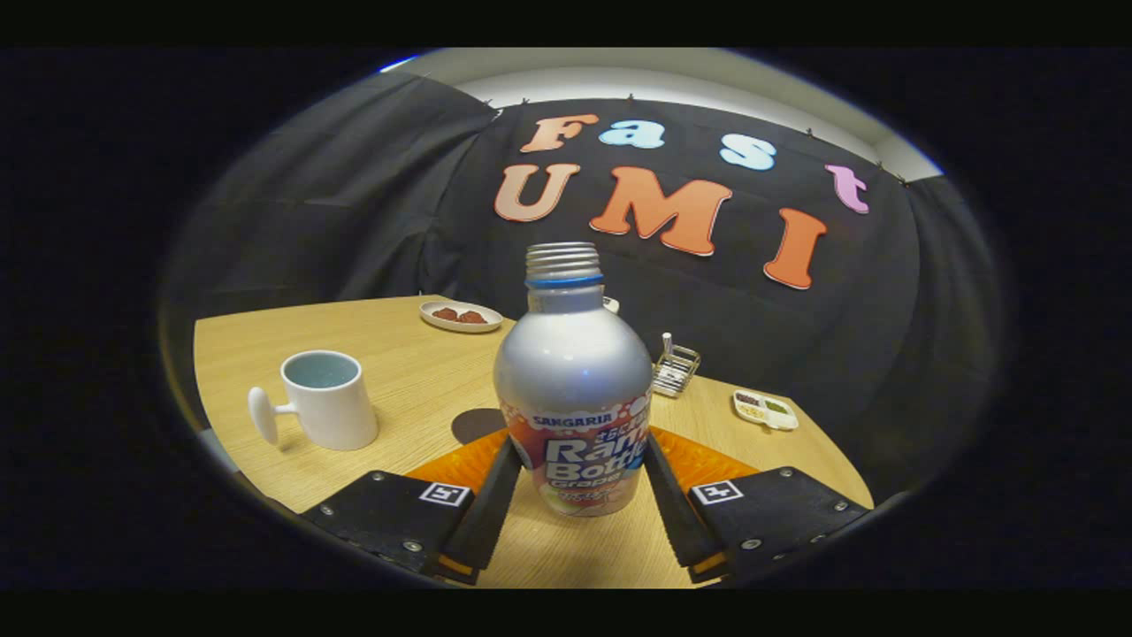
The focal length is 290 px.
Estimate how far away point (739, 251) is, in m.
0.670
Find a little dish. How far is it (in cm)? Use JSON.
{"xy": [765, 410], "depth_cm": 48.9}
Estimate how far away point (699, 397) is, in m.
0.529
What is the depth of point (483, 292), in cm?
98.1
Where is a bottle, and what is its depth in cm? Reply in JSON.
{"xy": [575, 390], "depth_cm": 9.1}
